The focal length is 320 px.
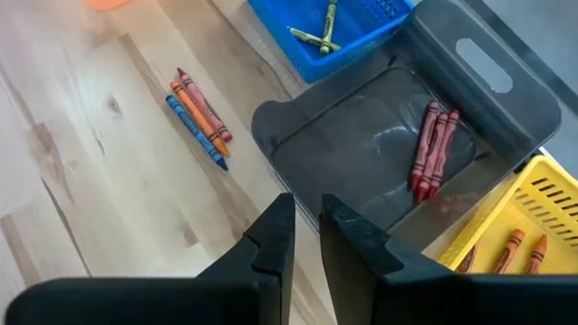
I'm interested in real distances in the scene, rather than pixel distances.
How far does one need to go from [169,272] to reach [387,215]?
189 millimetres

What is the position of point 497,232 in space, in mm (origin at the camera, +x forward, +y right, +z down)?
(281, 180, 60)

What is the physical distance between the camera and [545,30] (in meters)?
1.387

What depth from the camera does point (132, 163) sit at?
285 mm

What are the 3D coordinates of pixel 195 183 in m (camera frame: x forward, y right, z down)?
(0.283, -0.082, 0.019)

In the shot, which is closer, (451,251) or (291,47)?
(451,251)

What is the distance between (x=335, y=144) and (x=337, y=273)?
0.220 meters

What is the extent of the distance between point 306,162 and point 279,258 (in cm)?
23.0

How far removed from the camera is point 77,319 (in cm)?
3.4

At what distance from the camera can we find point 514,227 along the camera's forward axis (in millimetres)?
283

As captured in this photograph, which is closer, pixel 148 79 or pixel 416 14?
pixel 416 14

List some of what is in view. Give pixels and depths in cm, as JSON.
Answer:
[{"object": "yellow bin", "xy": [536, 214], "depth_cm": 27.8}, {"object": "grey bin", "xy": [365, 120], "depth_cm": 30.8}]

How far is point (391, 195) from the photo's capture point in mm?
288

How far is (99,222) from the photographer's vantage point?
0.882 feet

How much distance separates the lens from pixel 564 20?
1.406 m

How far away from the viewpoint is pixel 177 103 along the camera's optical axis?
297 millimetres

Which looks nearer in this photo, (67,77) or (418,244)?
(418,244)

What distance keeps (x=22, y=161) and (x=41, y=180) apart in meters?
0.027
